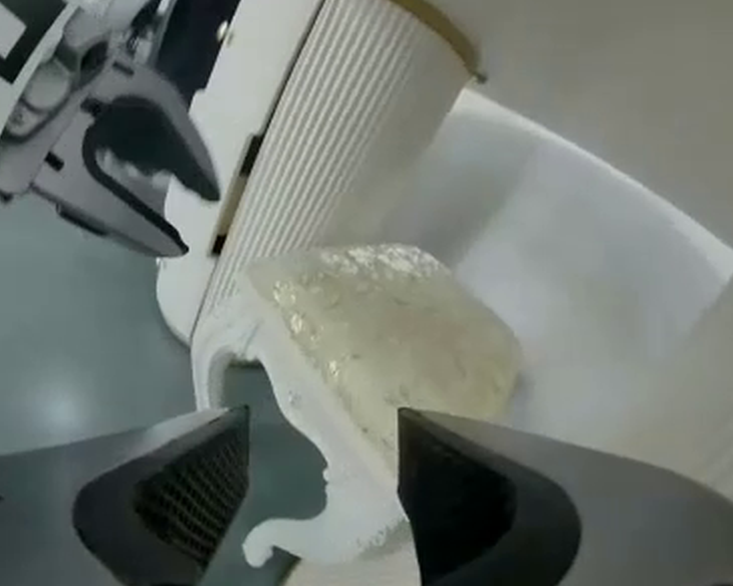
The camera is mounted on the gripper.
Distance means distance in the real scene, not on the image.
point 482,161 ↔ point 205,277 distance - 652mm
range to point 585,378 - 510mm
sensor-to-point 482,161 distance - 659mm
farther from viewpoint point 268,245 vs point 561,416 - point 561,416
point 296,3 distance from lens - 273mm
